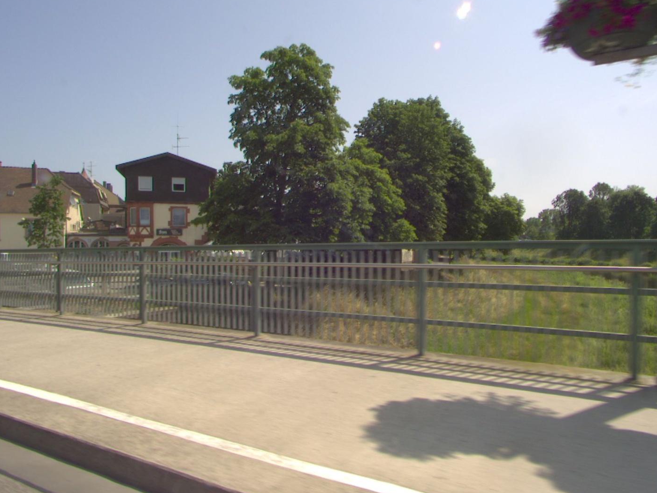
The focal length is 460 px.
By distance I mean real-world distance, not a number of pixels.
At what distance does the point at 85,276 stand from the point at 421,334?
23327mm

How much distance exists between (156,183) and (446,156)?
2901 cm

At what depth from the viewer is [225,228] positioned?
25088 mm

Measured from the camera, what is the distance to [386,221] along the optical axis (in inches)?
1317

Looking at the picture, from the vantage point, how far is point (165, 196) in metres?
45.3

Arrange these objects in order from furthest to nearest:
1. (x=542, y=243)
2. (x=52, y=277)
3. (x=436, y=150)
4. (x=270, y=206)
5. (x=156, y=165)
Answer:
(x=156, y=165) → (x=436, y=150) → (x=270, y=206) → (x=52, y=277) → (x=542, y=243)

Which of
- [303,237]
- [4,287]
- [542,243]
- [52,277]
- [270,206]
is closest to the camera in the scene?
[542,243]

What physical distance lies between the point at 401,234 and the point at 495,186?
49.9m

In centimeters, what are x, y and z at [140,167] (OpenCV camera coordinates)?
(-1817, -727, 4448)

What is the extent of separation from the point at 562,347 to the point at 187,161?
36020mm

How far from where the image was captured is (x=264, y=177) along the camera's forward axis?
91.5ft

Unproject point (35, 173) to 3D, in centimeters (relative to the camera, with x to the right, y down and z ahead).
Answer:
(-3211, -771, 5056)

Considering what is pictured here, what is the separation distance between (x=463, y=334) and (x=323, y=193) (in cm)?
1572

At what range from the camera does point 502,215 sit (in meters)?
76.8

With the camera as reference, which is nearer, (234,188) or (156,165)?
(234,188)

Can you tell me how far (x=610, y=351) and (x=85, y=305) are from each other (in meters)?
29.4

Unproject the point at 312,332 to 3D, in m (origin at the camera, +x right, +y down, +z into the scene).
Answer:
(-0.84, 4.40, 24.66)

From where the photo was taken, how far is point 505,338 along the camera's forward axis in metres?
31.2

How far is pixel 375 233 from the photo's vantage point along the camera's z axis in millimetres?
33621

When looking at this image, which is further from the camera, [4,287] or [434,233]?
[434,233]

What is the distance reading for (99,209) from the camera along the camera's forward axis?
62763 mm

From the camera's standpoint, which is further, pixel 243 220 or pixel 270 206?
pixel 270 206

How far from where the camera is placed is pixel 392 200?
1324 inches
